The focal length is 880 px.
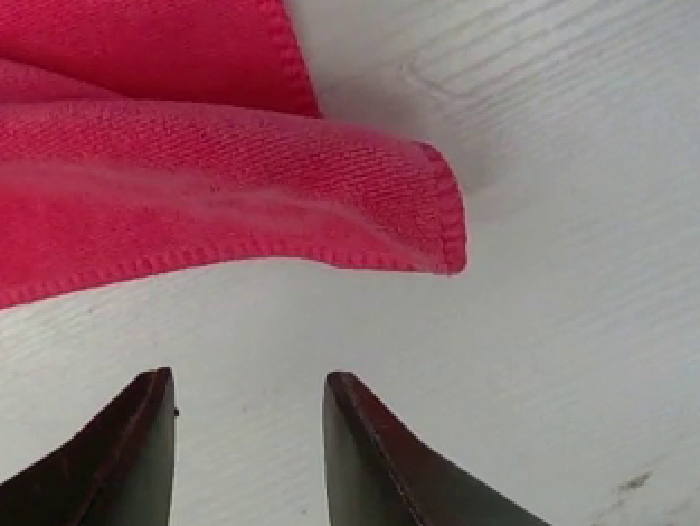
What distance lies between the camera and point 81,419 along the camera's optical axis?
25.1cm

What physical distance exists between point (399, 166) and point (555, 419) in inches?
3.87

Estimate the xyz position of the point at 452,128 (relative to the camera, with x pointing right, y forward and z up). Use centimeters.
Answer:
(2.4, 21.4, 3.2)

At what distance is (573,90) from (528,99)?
0.010 m

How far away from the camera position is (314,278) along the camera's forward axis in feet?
0.758

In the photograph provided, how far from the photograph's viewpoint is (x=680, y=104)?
0.212 meters

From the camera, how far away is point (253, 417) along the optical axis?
0.250 m

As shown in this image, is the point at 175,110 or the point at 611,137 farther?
the point at 611,137

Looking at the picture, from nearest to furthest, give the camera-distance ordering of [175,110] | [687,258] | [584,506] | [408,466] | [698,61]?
[408,466], [175,110], [698,61], [687,258], [584,506]

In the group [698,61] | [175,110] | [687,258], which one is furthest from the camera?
[687,258]

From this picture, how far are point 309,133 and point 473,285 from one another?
2.65 inches

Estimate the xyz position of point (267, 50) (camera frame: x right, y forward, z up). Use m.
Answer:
(-0.019, 0.203, 0.049)

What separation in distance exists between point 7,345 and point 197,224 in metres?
0.070

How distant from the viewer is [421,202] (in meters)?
0.196

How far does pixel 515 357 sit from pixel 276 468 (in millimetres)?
77

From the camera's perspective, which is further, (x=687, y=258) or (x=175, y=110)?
(x=687, y=258)

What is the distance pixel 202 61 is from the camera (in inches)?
8.05

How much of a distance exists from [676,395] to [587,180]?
6.9 centimetres

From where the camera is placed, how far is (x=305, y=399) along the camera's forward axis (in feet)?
0.813

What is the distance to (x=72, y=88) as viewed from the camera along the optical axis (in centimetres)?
20.2

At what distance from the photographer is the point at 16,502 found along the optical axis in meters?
0.085

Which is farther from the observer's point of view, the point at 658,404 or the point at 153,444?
the point at 658,404

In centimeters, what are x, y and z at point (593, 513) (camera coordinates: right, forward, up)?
(7.1, 26.5, -7.4)
